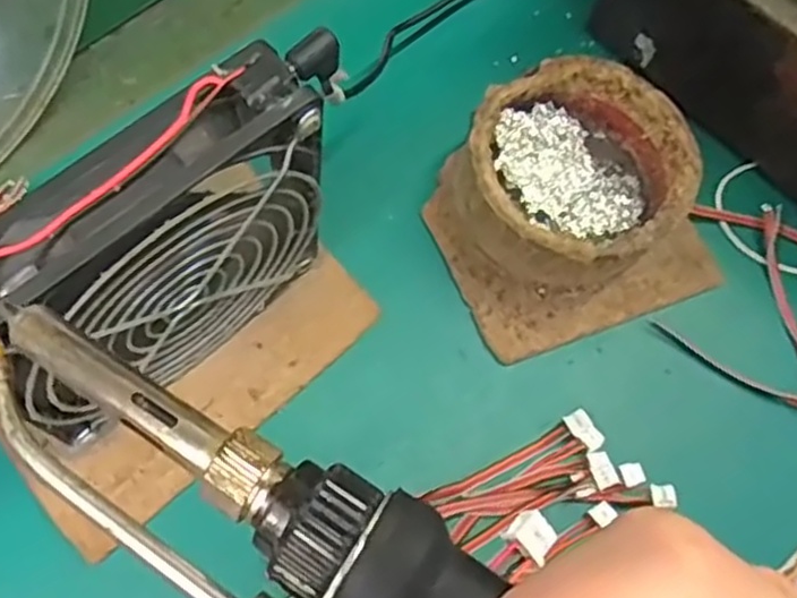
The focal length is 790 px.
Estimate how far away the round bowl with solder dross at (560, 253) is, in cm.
31.5
